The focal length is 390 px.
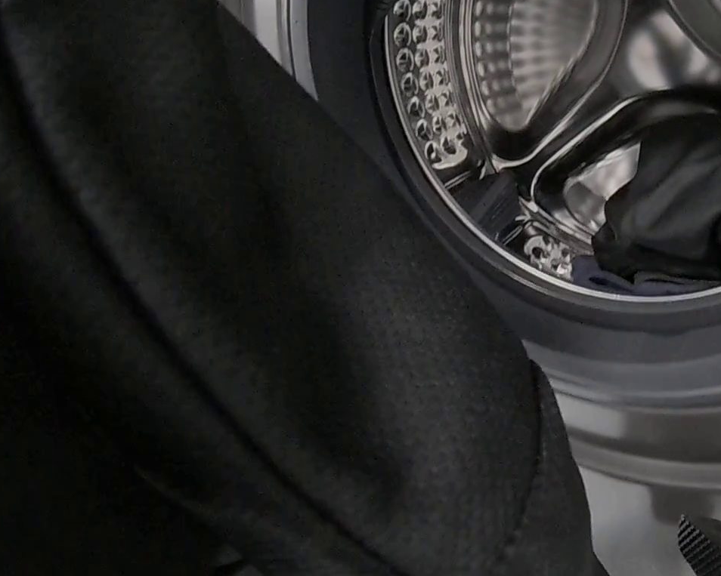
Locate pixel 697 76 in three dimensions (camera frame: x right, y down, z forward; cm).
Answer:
(28.8, -20.8, 24.6)

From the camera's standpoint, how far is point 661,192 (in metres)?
0.19

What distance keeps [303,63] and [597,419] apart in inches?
10.88

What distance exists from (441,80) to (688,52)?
0.28 m

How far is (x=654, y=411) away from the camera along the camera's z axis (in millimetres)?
159

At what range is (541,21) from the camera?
1.162 ft

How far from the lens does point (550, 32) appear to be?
350 millimetres

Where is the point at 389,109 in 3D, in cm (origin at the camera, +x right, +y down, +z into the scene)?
(1.6, -13.0, 27.8)

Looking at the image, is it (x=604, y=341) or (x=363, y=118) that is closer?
(x=604, y=341)

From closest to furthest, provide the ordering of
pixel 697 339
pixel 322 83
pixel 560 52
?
pixel 697 339
pixel 322 83
pixel 560 52

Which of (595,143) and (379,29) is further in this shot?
(595,143)

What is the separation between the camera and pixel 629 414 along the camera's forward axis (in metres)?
0.17

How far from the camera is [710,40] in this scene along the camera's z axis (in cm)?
22.1

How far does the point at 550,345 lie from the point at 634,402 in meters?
0.06

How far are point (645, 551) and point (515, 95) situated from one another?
508 millimetres

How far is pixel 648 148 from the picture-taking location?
8.95 inches

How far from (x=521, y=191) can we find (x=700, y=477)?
0.41 m

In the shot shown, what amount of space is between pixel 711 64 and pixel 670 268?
0.22 meters

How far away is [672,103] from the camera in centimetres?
27.9

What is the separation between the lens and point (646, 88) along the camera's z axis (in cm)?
29.4

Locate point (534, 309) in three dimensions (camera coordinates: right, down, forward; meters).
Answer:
(0.116, 0.013, 0.245)

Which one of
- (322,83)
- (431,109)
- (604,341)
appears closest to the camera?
(604,341)

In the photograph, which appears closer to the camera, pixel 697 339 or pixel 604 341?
pixel 697 339
